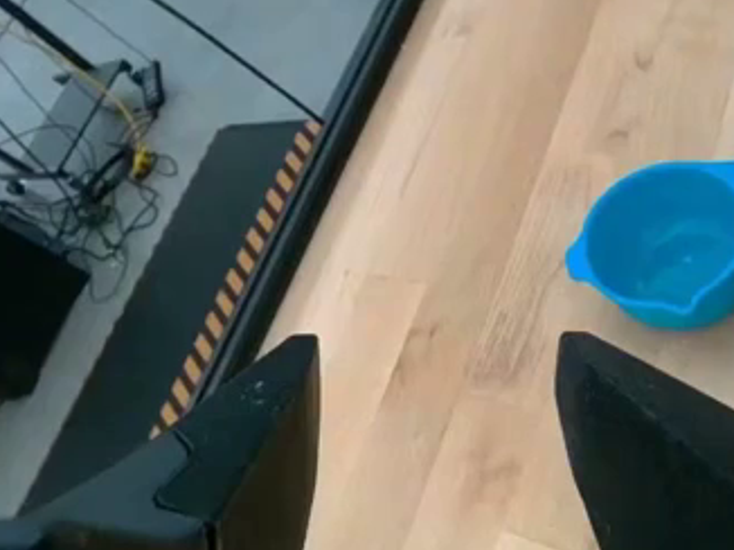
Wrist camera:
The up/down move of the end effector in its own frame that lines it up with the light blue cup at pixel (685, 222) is 1.9 inches down.
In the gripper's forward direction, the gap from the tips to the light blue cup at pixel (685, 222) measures 8.9 inches.
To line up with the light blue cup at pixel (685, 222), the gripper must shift right.
